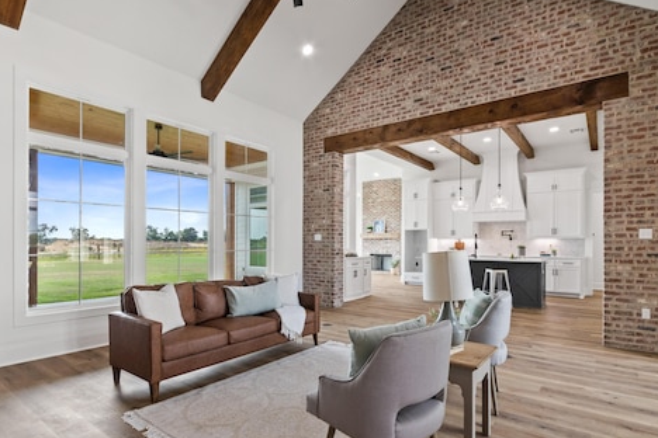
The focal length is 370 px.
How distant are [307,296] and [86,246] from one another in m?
2.70

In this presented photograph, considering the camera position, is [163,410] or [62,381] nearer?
[163,410]

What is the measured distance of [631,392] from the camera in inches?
109

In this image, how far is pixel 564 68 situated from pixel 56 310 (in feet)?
21.9

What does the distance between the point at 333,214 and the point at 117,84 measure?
12.2 feet

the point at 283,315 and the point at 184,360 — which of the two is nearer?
the point at 184,360

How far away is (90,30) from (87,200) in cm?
194

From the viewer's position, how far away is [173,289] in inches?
148

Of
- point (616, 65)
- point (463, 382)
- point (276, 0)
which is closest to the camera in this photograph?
point (463, 382)

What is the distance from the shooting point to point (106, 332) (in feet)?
15.3

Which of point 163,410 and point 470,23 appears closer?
point 163,410

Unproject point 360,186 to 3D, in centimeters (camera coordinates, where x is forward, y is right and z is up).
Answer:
(1361, 122, 116)

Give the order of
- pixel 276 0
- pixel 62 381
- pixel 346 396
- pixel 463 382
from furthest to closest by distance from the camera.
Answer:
pixel 276 0
pixel 62 381
pixel 463 382
pixel 346 396

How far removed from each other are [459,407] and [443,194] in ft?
26.7

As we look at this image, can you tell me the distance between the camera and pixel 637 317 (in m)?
3.88

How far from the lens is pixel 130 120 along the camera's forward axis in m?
5.10

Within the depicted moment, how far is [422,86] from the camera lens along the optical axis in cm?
595

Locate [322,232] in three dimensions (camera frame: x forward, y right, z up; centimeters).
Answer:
(714, -9, -28)

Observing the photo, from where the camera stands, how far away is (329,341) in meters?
4.53

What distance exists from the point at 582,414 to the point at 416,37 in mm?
5648

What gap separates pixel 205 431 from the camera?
7.93ft

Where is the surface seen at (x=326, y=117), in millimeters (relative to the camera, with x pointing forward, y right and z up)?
(7221, 0, 1896)

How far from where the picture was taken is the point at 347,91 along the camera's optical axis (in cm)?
694
